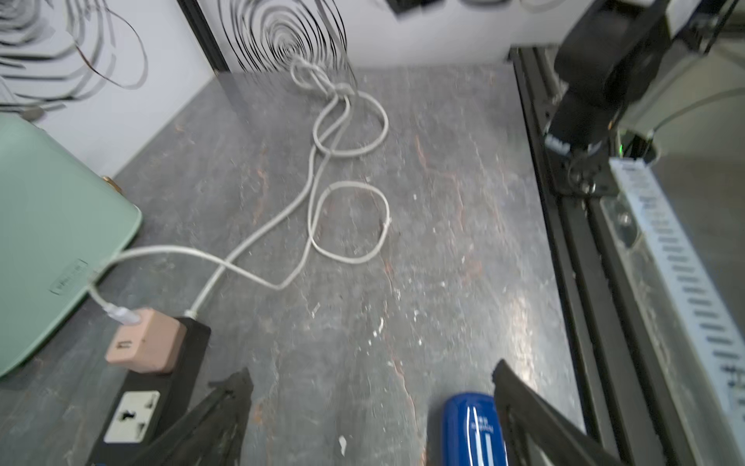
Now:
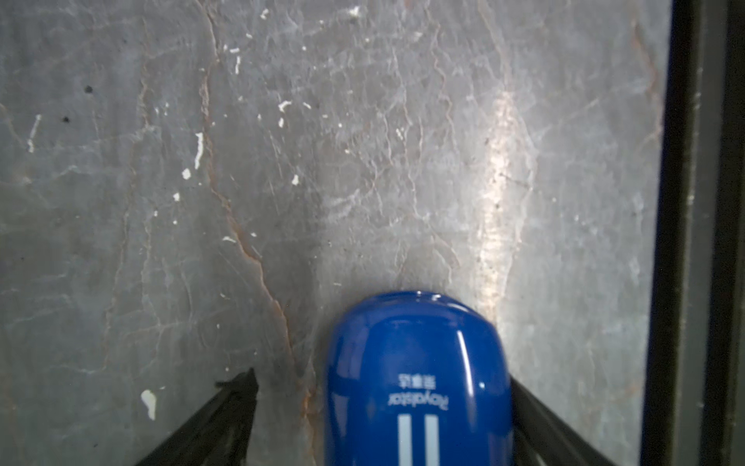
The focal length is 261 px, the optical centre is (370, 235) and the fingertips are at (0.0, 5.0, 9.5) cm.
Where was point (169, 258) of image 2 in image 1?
[363, 369]
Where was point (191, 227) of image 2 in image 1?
[374, 357]
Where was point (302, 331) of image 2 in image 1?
[421, 413]
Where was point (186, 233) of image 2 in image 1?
[371, 359]
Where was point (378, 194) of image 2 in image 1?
[454, 353]
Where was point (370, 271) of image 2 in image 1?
[452, 386]
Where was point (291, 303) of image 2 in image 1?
[416, 397]
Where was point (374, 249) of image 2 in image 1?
[454, 376]
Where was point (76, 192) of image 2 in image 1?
[327, 335]
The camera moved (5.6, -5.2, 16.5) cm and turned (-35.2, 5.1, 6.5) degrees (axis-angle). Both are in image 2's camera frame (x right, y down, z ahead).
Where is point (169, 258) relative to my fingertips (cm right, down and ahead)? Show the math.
Match in image 1: (363, 369)
Lens distortion: small
Without the rotation = (363, 369) rotated by (35.2, -5.1, -6.5) degrees = (346, 200)
Shift in x = 346 - 169 = 177 px
Pixels from centre = 346 - 370 = -24 px
Depth = (focal length * move right - pixels from centre * move ahead) / shift = (261 * 5.6 - (-24) * 16.5) / 177 = (1461.6 - (-396)) / 177 = 1857.6 / 177 = 10.5 cm
Right of the camera = (x - centre x) * depth / focal length = (169 - 370) * 10.5 / 261 = -8.1 cm
Down from the camera = (y - centre y) * depth / focal length = (258 - 235) * 10.5 / 261 = 0.9 cm
Offset = (right, down, depth) - fingertips = (-8.1, 0.9, 10.5) - (0.0, 5.0, 9.5) = (-8.1, -4.1, 1.0) cm
Would closing now pinch that exact spot? no
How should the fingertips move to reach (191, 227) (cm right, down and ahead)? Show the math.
Match in image 1: (374, 357)
Lens distortion: small
Without the rotation = (374, 357) rotated by (35.2, -5.1, -6.5) degrees = (354, 189)
Shift in x = 354 - 191 = 163 px
Pixels from centre = 354 - 370 = -16 px
Depth = (focal length * move right - pixels from centre * move ahead) / shift = (261 * 5.6 - (-16) * 16.5) / 163 = (1461.6 - (-264)) / 163 = 1725.6 / 163 = 10.6 cm
Right of the camera = (x - centre x) * depth / focal length = (191 - 370) * 10.6 / 261 = -7.3 cm
Down from the camera = (y - centre y) * depth / focal length = (227 - 235) * 10.6 / 261 = -0.3 cm
Offset = (right, down, depth) - fingertips = (-7.3, -0.3, 10.6) - (0.0, 5.0, 9.5) = (-7.3, -5.3, 1.1) cm
Would closing now pinch that exact spot? no
